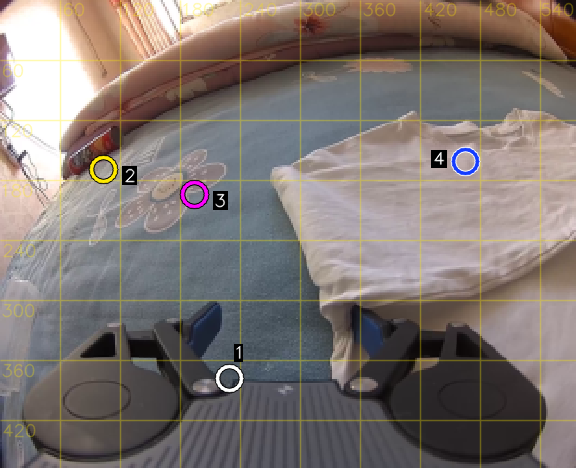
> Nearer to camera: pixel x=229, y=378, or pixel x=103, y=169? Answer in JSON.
{"estimate": "pixel x=229, y=378"}
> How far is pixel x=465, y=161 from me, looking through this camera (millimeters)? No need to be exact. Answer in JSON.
{"estimate_mm": 211}
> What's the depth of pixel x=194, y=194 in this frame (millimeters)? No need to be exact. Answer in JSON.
{"estimate_mm": 301}
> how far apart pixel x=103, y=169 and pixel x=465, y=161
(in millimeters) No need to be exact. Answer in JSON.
{"estimate_mm": 698}
